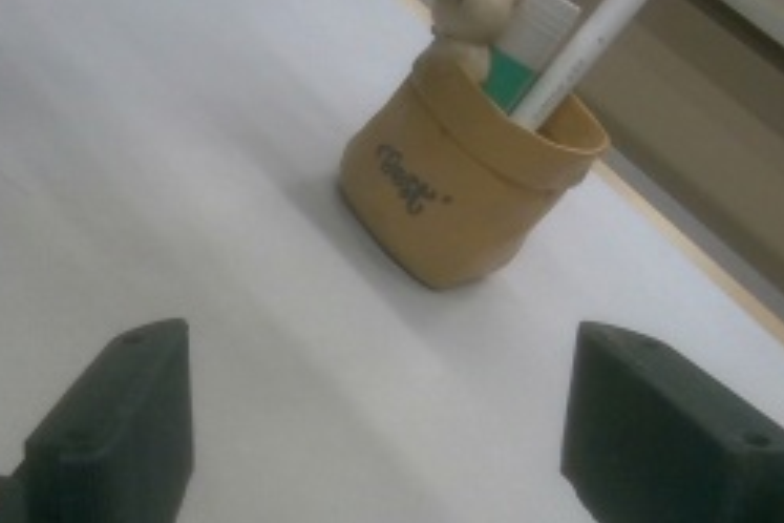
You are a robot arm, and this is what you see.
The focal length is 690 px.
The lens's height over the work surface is 15.5 cm.
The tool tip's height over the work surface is 8.2 cm.
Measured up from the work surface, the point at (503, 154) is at 6.6 cm.
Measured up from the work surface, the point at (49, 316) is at 0.0 cm.
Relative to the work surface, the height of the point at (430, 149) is 4.9 cm.
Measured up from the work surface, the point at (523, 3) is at 10.1 cm.
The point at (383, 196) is 2.1 cm above the work surface.
